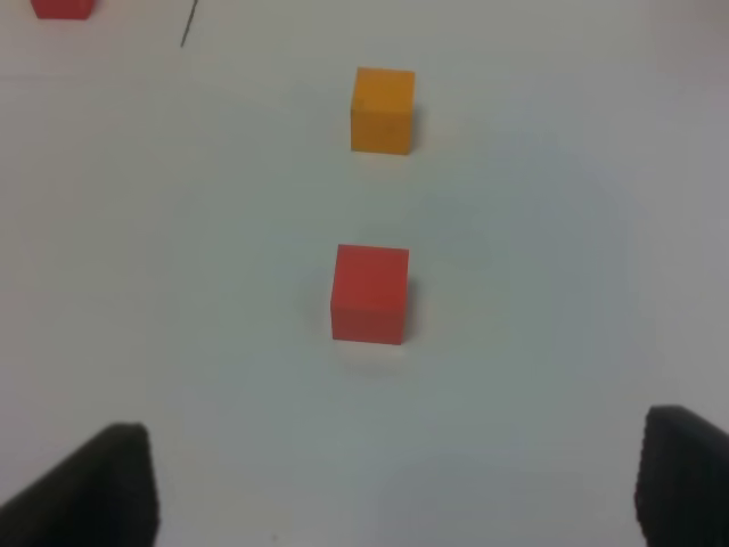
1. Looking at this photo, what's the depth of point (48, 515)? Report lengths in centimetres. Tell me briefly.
Roughly 8.7 cm from the viewpoint.
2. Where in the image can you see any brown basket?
I can't tell, because I don't see any brown basket.
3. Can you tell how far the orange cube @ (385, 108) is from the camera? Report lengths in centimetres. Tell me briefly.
The orange cube @ (385, 108) sits about 45.0 cm away.
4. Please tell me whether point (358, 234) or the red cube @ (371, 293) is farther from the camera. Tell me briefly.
Point (358, 234) is the farther one.
